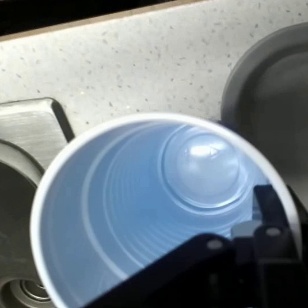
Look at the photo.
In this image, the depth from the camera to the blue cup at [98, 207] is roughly 20.1 cm.
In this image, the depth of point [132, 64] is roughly 29.2 cm.
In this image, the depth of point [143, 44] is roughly 28.4 cm.
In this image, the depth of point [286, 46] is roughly 25.2 cm.
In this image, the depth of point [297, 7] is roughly 25.5 cm.
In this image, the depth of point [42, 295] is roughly 64.8 cm.
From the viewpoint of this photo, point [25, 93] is 31.6 cm away.
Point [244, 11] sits 26.3 cm from the camera.
